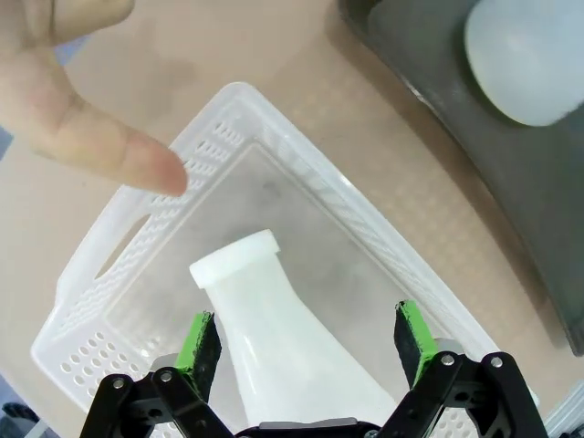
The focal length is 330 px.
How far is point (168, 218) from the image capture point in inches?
7.81

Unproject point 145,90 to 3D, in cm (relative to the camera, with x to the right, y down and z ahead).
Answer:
(-10.1, -9.2, 20.1)

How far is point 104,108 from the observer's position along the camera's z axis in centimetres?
20.2

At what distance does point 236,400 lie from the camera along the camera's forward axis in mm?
235

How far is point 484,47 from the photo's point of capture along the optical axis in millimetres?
186

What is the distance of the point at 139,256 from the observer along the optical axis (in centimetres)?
20.7

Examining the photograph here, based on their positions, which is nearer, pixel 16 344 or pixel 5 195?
pixel 5 195

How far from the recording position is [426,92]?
20.1cm

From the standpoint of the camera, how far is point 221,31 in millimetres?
196

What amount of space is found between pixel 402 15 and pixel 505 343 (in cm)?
28.0

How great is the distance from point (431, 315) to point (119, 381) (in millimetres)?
213

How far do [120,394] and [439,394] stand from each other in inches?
3.76

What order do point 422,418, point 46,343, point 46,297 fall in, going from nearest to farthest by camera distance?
1. point 422,418
2. point 46,343
3. point 46,297

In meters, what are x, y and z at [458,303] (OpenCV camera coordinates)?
(0.083, 0.040, 0.146)

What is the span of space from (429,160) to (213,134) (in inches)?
5.75

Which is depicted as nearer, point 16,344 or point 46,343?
point 46,343

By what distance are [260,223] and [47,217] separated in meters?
0.173

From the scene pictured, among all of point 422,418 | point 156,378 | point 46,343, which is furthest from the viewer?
point 46,343

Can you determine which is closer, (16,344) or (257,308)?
(257,308)

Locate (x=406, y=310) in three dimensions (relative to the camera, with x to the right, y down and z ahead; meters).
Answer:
(0.047, 0.035, 0.126)

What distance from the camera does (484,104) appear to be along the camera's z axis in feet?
0.665

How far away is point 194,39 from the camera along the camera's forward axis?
0.645 ft

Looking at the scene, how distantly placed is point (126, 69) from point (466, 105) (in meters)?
0.244
